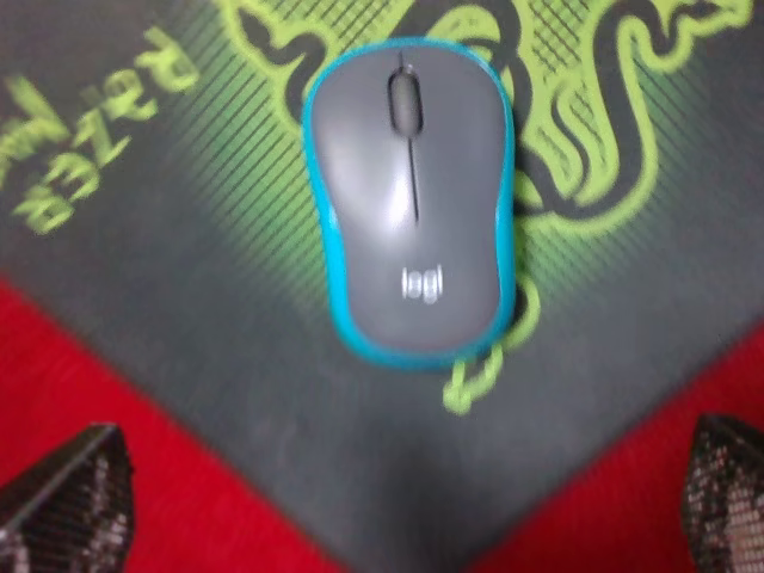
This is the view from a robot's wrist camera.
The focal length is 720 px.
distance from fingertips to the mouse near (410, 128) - 104 mm.
